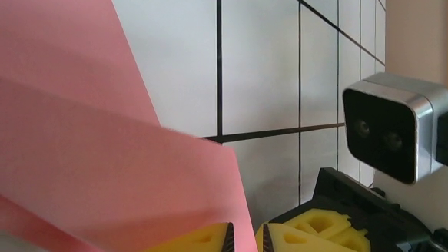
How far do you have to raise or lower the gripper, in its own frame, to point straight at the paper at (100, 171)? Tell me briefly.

Just 0.6 inches up.

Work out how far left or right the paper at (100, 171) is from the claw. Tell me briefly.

From here, 1.9 inches to the left.

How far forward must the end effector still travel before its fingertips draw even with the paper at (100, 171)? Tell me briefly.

Around 0.4 inches to go.

